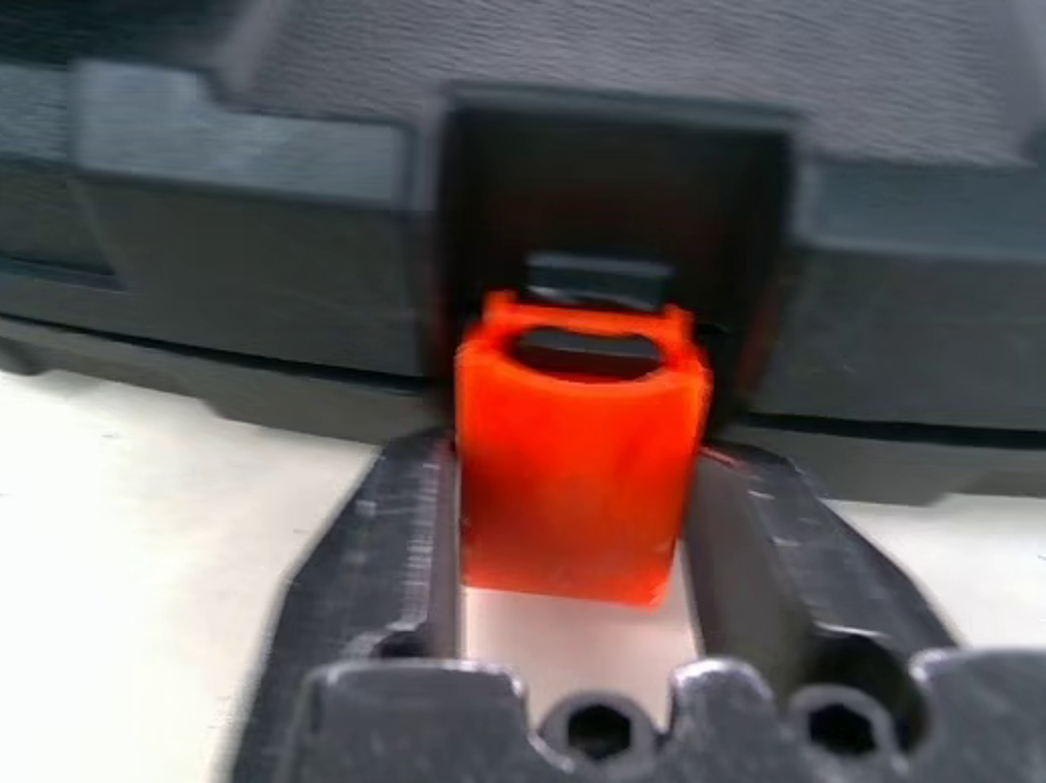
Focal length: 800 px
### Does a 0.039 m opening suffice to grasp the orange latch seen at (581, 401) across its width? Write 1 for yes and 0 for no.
1

